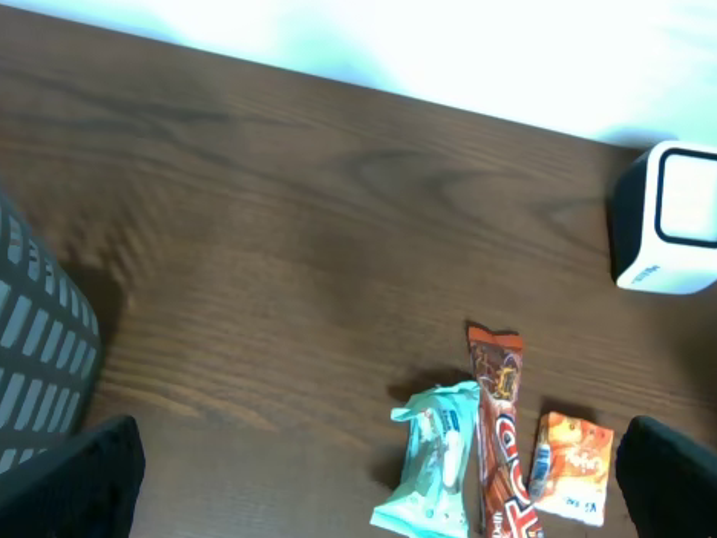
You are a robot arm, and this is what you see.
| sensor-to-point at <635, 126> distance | 0.50 m |
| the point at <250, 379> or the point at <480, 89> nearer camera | the point at <250, 379> |
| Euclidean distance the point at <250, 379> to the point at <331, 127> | 0.26 m |
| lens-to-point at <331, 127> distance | 0.50 m |
